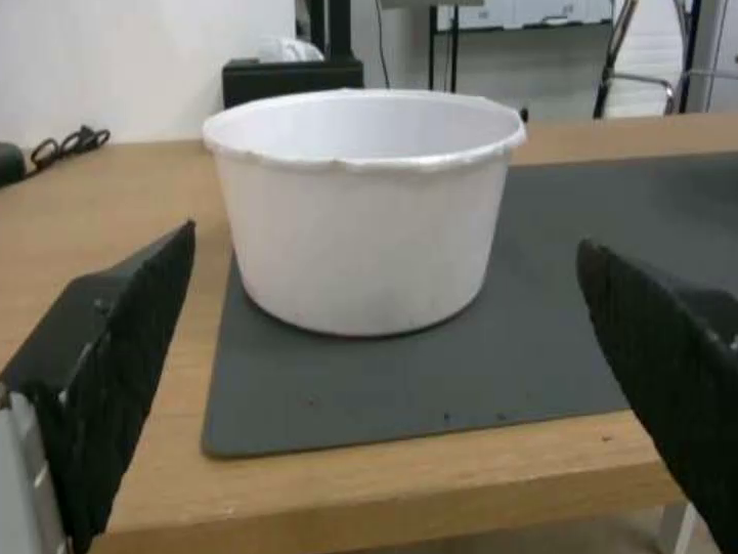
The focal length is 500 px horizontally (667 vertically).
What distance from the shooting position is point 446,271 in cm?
30.7

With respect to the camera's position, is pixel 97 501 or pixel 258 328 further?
pixel 258 328

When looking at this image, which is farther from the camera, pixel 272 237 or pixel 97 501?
pixel 272 237

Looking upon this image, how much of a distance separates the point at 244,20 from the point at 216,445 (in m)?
0.631

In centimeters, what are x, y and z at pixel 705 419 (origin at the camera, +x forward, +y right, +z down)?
(8.7, 5.7, 1.8)

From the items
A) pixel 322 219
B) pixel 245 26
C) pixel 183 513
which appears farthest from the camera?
pixel 245 26

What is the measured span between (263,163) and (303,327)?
91 mm

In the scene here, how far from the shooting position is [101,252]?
1.393 feet

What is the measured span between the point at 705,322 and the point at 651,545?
4.675 feet

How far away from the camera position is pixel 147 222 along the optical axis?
483 mm

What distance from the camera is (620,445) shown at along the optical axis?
247 millimetres

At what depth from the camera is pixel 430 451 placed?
24.5cm

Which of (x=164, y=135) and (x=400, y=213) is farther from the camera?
(x=164, y=135)

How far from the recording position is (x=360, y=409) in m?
0.265

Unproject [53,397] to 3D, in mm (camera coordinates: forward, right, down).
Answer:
(71, -47, 13)

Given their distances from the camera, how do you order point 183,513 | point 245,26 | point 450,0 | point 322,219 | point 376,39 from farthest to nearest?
point 376,39 → point 450,0 → point 245,26 → point 322,219 → point 183,513

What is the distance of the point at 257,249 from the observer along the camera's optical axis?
1.002ft

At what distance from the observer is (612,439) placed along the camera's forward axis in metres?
0.250

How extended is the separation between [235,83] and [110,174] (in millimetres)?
186

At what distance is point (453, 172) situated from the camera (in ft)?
0.902

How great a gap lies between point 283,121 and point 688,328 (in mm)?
381

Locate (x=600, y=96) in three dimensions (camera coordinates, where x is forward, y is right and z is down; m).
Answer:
(2.467, 1.135, -0.668)

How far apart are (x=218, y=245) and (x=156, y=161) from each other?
12.00 inches
